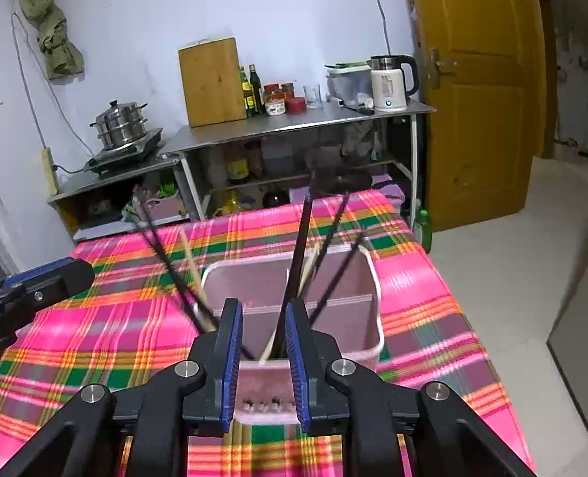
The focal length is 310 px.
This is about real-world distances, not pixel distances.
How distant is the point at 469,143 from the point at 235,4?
1393mm

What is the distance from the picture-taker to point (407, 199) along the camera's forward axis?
1467 millimetres

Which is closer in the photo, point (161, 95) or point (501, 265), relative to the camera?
point (501, 265)

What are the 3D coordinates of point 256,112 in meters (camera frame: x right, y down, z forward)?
(-0.184, -0.654, 1.511)

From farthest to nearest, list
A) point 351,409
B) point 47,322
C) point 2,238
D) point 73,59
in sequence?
point 73,59 → point 2,238 → point 47,322 → point 351,409

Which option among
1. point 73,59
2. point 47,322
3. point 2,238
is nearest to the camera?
point 47,322

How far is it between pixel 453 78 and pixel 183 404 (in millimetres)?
1581

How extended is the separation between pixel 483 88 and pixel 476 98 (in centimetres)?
8.1

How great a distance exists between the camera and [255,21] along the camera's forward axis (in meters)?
1.296

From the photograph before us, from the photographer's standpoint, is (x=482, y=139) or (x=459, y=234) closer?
(x=482, y=139)

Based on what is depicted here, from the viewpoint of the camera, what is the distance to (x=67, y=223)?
1.279 m

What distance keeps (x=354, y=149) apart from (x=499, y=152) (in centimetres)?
86.0

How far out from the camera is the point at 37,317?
1.433ft

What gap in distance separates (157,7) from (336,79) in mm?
1032

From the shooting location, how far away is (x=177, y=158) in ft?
3.886

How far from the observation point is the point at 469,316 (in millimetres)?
1147

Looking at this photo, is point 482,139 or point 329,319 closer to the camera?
point 329,319

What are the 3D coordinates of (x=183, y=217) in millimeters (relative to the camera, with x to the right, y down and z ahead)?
(-497, -93, 1340)

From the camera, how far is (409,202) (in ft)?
4.810

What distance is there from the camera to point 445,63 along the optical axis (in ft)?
3.719

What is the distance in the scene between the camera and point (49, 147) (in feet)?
3.774

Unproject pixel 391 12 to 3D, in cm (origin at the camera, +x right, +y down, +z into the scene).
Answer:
(57.2, -121.8, 130.1)

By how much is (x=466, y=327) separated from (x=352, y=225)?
289 millimetres
